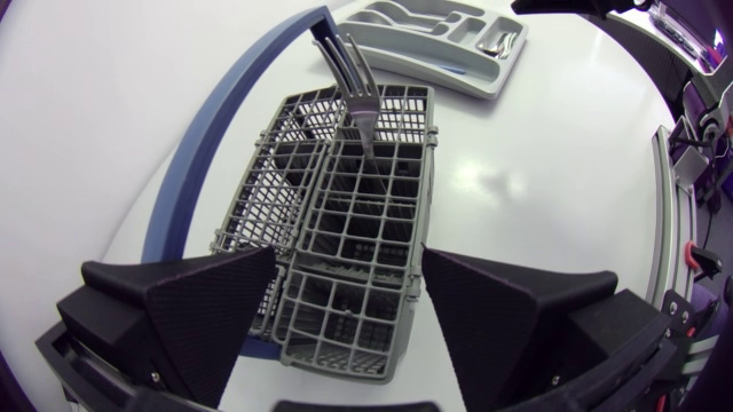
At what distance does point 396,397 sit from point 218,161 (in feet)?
1.473

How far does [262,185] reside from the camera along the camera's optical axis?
0.193 meters

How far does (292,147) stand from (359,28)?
376 millimetres

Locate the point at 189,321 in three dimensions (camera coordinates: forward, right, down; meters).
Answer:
(0.047, -0.040, 0.033)

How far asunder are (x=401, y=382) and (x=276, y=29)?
29.3cm

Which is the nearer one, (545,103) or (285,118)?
(285,118)

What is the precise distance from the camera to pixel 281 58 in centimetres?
56.9

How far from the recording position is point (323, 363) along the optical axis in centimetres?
12.3

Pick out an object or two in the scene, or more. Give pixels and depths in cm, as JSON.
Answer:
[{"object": "fork", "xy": [349, 80], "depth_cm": 17.3}, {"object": "cutlery basket", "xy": [356, 195], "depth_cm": 17.0}]

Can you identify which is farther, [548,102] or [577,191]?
[548,102]

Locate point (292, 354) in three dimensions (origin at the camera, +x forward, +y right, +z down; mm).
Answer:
(129, -38, 101)

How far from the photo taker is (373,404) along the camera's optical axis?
183mm

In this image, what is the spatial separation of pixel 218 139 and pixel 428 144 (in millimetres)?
135

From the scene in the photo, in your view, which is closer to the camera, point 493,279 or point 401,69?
point 493,279

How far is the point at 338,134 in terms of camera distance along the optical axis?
19.9cm

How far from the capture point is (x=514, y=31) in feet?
1.287

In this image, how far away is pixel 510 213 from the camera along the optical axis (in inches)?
9.64

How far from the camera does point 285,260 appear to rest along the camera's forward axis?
0.158m
